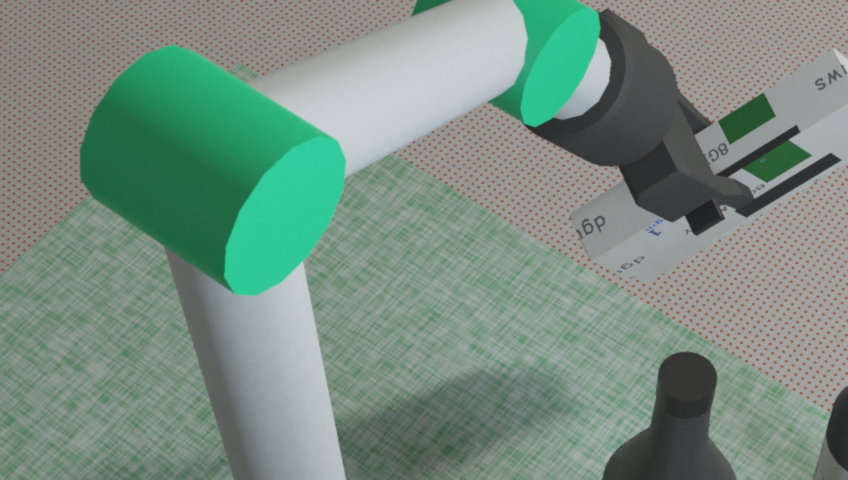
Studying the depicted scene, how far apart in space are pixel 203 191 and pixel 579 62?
337 mm

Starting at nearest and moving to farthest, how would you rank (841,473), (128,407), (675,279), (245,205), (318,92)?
1. (245,205)
2. (318,92)
3. (841,473)
4. (128,407)
5. (675,279)

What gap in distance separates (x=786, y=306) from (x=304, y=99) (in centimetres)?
165.6

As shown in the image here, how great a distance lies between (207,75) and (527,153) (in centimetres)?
178.0

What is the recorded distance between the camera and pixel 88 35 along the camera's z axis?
8.492 feet

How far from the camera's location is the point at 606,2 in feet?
8.536

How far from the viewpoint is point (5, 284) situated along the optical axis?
1.395 metres

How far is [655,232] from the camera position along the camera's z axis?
118.8 centimetres

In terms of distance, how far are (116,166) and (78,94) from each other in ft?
6.211

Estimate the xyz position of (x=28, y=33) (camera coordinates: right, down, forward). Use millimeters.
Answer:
(-533, -278, 2593)

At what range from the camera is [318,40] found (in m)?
2.573

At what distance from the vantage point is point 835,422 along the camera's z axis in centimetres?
114.5

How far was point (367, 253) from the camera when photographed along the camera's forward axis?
140.4 cm

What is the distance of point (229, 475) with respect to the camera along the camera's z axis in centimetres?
129.5

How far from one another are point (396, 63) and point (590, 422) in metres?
0.576

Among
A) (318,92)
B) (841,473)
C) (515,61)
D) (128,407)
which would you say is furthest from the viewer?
(128,407)

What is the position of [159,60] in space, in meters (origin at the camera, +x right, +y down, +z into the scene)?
(-0.094, -0.063, 0.680)

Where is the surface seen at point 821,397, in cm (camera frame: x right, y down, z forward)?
(45.8, 18.2, 221.8)

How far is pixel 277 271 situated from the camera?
69.1 cm

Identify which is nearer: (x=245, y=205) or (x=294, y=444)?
(x=245, y=205)

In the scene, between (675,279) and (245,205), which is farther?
(675,279)

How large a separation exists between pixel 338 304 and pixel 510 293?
0.124 m
